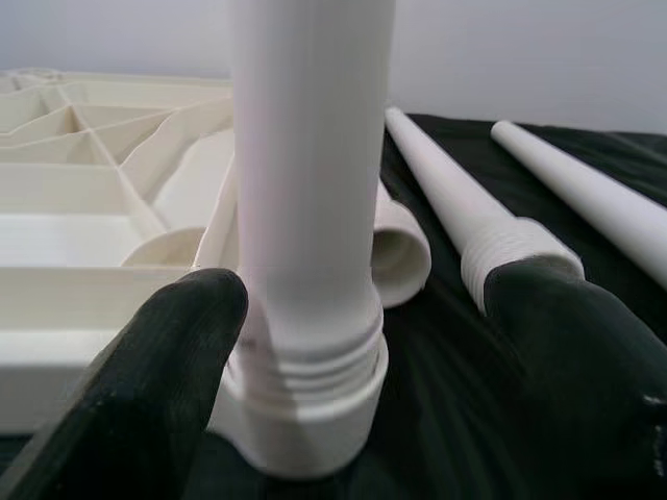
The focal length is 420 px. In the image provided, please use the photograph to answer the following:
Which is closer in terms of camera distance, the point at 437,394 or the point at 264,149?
the point at 264,149

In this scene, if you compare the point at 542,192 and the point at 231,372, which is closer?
the point at 231,372

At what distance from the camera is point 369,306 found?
0.380 ft

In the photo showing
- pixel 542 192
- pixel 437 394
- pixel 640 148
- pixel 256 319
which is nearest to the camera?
pixel 256 319

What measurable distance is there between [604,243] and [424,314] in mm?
164

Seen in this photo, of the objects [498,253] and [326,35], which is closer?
[326,35]

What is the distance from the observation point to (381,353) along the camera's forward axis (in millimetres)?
136

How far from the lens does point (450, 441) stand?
145 millimetres

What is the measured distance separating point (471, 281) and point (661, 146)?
0.478 meters

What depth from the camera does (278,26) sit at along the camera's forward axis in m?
0.076

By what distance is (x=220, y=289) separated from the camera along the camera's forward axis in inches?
3.36

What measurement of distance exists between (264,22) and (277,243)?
0.045 meters

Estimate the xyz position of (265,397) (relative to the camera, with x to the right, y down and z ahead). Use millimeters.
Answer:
(-19, 42, 115)

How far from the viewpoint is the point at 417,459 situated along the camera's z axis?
13.8 cm

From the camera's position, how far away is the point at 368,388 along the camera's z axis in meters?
0.124

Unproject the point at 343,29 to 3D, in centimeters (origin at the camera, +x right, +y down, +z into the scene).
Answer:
(0.2, -3.9, 7.7)

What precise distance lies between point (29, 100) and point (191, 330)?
0.488m

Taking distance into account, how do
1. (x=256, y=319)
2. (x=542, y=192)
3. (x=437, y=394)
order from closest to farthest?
(x=256, y=319) < (x=437, y=394) < (x=542, y=192)

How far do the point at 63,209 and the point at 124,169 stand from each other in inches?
1.82

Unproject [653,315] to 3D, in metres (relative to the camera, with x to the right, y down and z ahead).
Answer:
(0.165, 0.037, 0.215)

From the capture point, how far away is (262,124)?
0.086 metres

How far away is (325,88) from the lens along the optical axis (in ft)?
0.264

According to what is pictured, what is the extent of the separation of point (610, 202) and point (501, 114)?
288 mm
